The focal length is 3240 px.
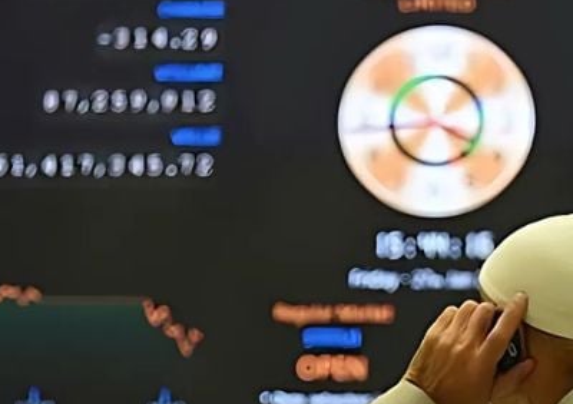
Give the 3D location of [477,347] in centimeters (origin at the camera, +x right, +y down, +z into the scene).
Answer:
(17, 13, 290)

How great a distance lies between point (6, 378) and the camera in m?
5.07

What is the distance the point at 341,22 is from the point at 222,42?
0.65 feet

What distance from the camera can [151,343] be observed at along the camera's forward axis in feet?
16.6

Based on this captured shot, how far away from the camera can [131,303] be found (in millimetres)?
5113

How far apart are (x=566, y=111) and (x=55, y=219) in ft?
2.75

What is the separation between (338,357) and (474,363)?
208cm

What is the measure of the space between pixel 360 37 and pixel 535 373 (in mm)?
2381

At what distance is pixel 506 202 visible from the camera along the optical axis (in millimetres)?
5081

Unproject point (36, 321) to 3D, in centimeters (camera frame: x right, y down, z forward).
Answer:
(-39, 19, 512)

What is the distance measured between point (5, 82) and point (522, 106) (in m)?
0.86

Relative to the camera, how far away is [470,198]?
5.09 metres

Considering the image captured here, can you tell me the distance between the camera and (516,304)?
9.44 ft

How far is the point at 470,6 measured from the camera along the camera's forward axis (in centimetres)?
524

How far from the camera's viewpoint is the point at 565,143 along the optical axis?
16.8 feet

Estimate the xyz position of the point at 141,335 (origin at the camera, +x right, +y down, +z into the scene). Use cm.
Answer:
(-23, 21, 508)

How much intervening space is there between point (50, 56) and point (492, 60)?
0.74m

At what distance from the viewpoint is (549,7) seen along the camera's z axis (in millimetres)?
5224
